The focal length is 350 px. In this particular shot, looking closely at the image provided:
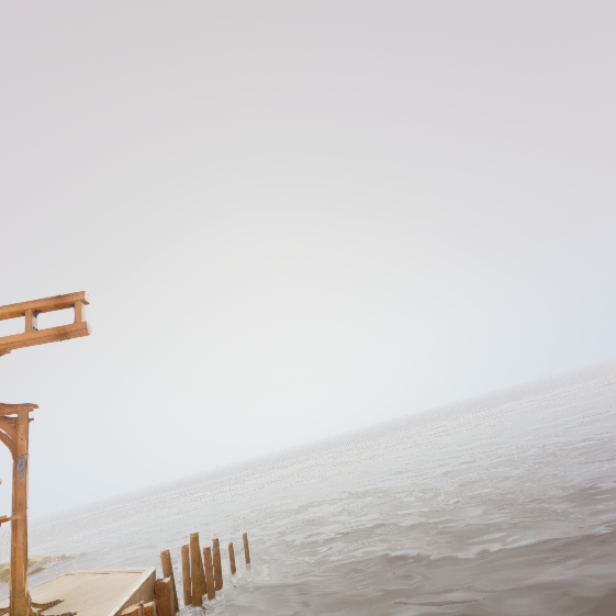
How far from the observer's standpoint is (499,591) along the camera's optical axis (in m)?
9.09

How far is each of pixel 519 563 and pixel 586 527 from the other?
3052 mm

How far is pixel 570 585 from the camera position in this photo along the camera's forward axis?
8.56 m

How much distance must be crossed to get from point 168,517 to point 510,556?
48666mm

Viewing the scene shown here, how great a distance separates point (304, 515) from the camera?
24.6 metres

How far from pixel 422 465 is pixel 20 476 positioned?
32.3 meters

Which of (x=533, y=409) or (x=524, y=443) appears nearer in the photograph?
(x=524, y=443)

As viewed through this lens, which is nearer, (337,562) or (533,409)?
(337,562)

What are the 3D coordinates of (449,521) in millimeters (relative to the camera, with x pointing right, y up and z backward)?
(6139, -9323, -15456)

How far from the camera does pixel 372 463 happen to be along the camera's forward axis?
44905mm

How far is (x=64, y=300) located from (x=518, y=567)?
13.8 m

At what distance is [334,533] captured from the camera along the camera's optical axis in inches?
720

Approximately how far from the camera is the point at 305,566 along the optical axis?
1454 centimetres

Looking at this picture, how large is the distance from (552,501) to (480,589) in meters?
7.45

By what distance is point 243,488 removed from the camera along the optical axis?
61843 millimetres

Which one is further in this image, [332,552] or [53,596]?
[332,552]

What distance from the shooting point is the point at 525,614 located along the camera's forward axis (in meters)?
7.92

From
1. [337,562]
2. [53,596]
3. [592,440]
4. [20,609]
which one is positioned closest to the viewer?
[20,609]

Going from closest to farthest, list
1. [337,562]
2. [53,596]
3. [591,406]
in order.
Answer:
[53,596], [337,562], [591,406]

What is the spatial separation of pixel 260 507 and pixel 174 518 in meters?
17.9

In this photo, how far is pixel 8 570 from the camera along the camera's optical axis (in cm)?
2707

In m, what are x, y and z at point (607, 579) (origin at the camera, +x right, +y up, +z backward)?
(7.02, -6.39, -8.45)

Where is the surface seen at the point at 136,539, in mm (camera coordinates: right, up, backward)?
(-17391, -23491, -34590)
